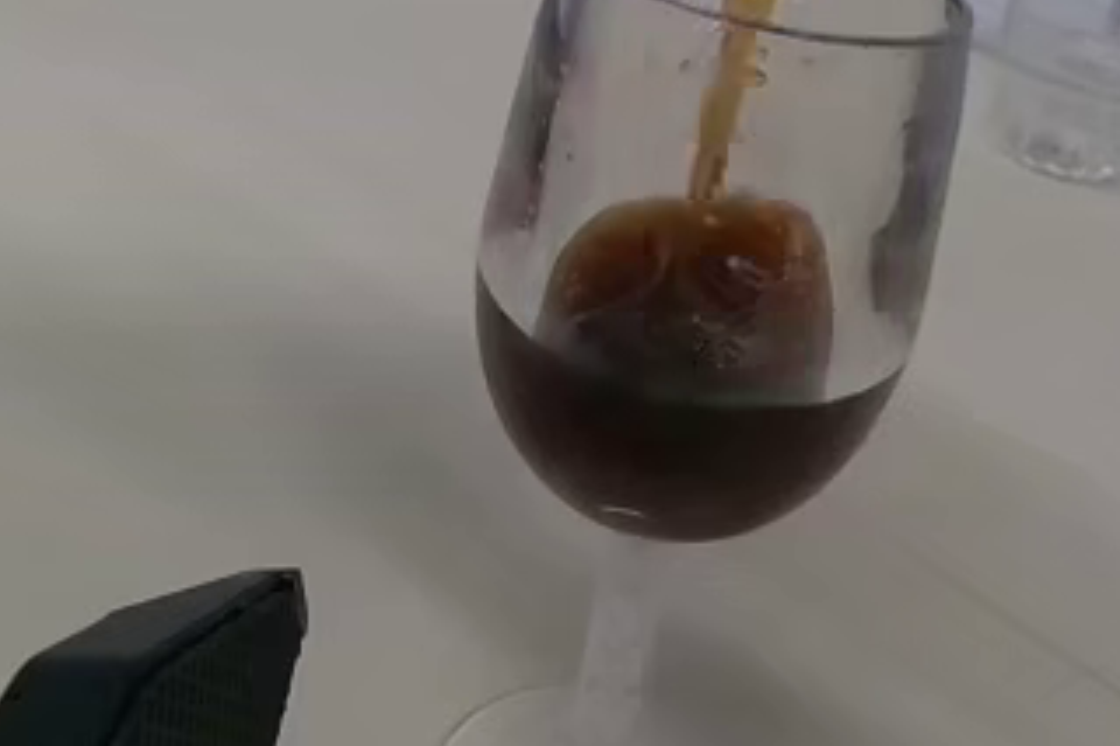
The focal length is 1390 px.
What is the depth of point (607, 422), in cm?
20.7
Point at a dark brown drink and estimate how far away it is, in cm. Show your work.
Location: (663, 401)
Edge pixels: (524, 454), (830, 291)
Size in the image = √((830 - 524)² + (454 - 291)²) = 347 px
Real size ≈ 5.5 cm
Depth = focal length × real size / size in the image = 1390 × 5.5 / 347 = 22.0 cm
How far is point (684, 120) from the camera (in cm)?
18.6
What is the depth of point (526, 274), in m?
0.208
